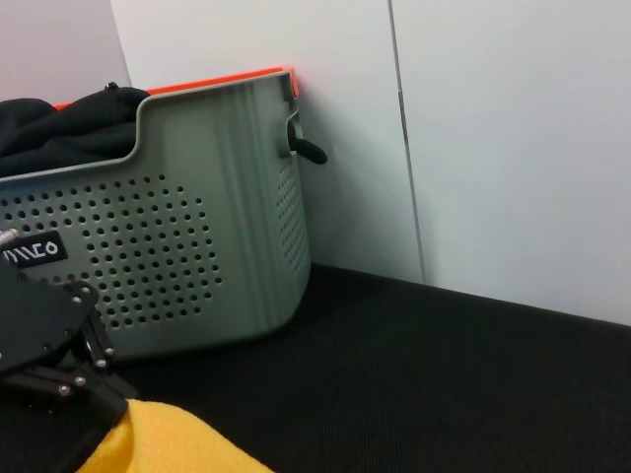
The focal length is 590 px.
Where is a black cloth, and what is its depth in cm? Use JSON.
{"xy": [59, 124], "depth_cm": 41.9}
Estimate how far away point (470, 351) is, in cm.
39.8
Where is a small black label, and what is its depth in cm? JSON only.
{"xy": [31, 252], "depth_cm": 42.2}
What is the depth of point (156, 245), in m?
0.421
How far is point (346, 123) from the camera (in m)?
0.527
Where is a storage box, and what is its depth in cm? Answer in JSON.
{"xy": [197, 246], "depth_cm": 42.3}
